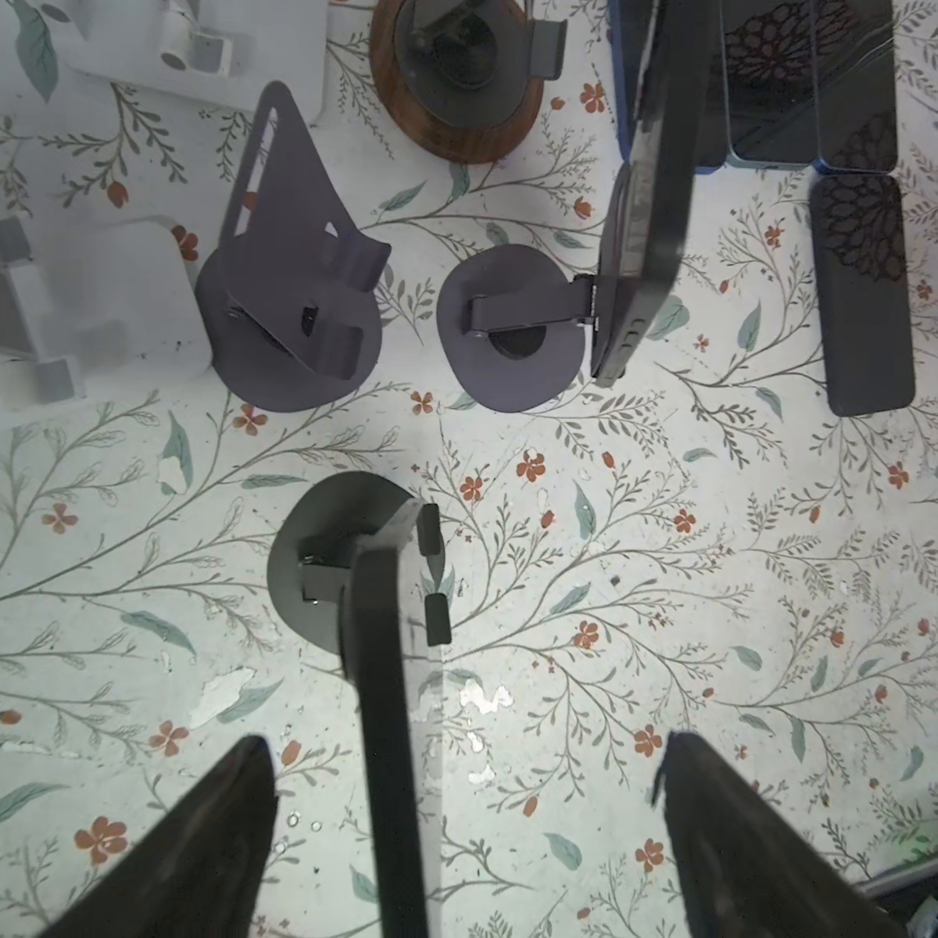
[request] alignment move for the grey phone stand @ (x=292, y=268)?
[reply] Left 58 millimetres, then up 64 millimetres.
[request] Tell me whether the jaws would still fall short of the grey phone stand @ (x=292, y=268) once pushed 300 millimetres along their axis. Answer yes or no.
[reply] No.
